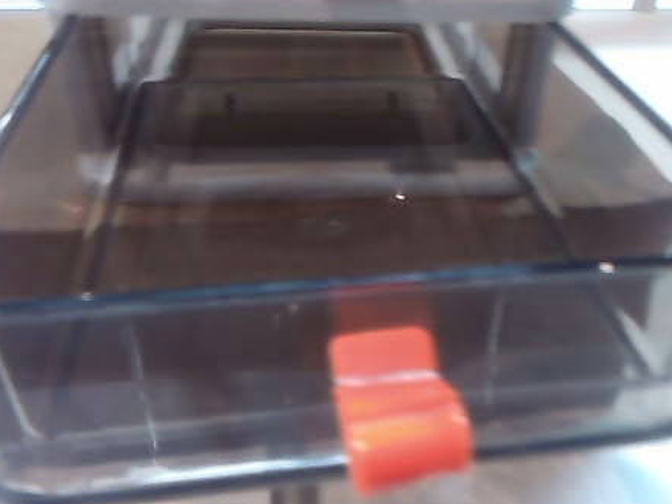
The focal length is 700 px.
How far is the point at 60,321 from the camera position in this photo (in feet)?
0.38

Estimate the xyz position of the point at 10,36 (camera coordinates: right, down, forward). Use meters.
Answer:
(-0.136, -0.091, 0.308)

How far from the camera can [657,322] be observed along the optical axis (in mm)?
119

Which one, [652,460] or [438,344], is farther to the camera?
[652,460]

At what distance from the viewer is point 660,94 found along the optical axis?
0.54 m

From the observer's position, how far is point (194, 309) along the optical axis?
0.11 metres

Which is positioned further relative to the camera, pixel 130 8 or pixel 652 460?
pixel 652 460

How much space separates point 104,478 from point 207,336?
0.116 feet

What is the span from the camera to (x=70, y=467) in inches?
5.03

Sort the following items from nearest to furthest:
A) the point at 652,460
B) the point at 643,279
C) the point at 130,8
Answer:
the point at 643,279 < the point at 130,8 < the point at 652,460

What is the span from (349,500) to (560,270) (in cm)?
14.0

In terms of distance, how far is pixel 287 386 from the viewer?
4.81 inches

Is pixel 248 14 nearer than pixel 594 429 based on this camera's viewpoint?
No

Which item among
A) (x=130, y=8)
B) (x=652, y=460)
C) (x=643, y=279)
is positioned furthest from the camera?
(x=652, y=460)

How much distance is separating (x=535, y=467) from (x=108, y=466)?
0.518 feet

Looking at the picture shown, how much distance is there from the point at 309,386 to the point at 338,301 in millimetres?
18

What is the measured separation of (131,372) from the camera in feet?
0.39

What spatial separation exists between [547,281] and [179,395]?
0.215 ft

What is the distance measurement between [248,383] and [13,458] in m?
0.04

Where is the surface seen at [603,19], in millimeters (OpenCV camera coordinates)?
(277, -241, 711)

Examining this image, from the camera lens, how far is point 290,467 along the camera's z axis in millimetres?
129

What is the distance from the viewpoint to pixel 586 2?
0.72 meters

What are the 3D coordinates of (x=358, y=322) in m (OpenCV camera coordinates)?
(0.004, 0.012, 0.117)
